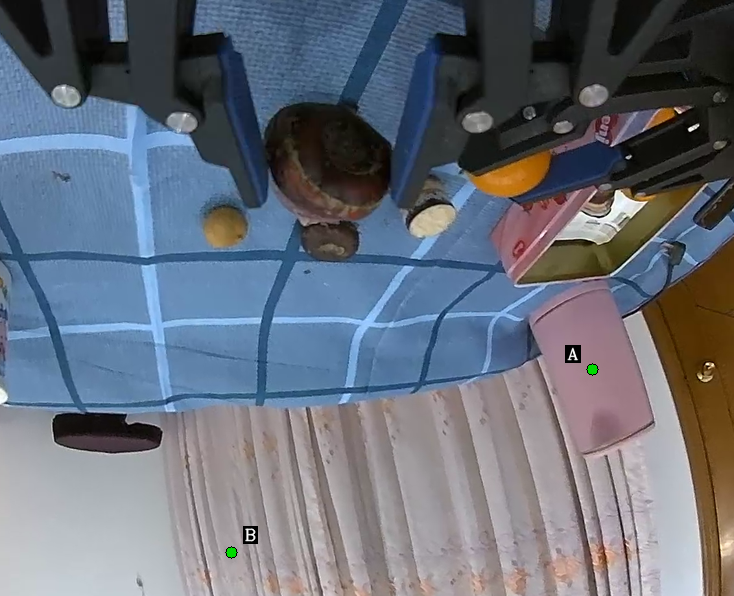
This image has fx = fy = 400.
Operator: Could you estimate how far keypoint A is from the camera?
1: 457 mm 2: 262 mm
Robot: 1: 457 mm
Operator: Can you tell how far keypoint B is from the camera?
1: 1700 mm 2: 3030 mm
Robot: 1: 1700 mm
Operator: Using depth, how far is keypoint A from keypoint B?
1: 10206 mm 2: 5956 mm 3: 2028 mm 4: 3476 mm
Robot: 3: 2028 mm
